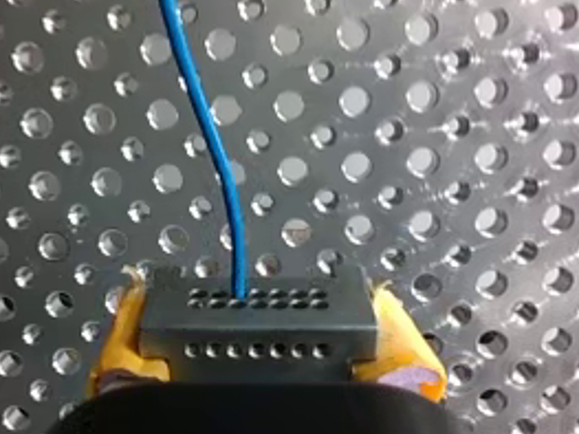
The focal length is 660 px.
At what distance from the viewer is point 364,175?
210mm

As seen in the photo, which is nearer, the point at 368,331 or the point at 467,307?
the point at 368,331

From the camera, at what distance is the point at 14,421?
0.227 metres

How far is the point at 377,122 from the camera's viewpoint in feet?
0.677

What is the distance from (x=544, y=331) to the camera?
219 mm

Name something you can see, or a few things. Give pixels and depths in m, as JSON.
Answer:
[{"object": "dark connector", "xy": [258, 331], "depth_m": 0.123}]

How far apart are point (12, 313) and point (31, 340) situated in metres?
0.011

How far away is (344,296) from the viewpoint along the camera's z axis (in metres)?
0.132

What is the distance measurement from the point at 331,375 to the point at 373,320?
13mm

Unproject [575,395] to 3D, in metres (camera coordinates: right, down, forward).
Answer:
(0.093, 0.058, 0.223)

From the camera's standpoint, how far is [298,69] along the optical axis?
0.203 meters

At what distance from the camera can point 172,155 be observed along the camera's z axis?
0.208 metres

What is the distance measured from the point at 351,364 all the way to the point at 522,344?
0.114 m

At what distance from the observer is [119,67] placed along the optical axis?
203mm

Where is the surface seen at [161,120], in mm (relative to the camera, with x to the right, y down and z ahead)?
(-40, -30, 206)

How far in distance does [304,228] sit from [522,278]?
71mm

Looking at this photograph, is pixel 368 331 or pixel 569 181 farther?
pixel 569 181
